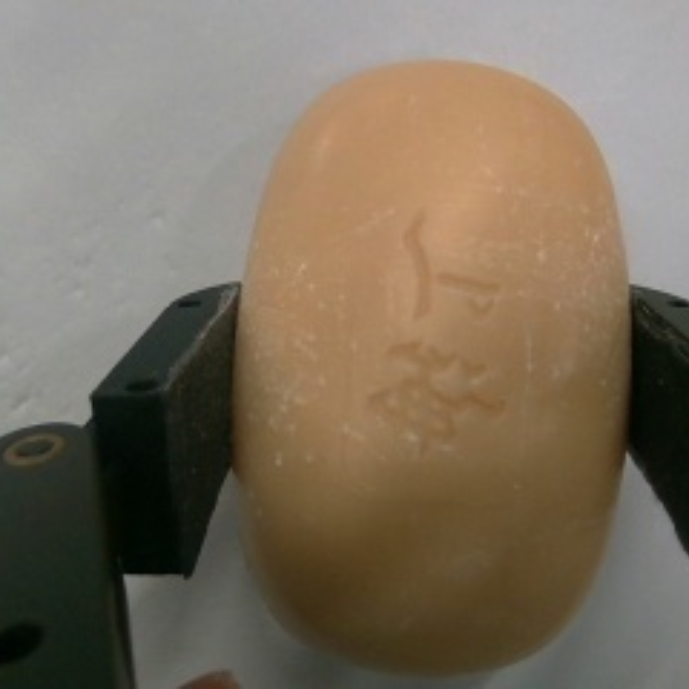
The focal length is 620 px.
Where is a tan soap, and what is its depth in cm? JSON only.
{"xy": [432, 340], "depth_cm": 8.0}
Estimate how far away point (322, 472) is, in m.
0.08
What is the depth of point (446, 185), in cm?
8.6
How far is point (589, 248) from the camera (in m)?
0.09
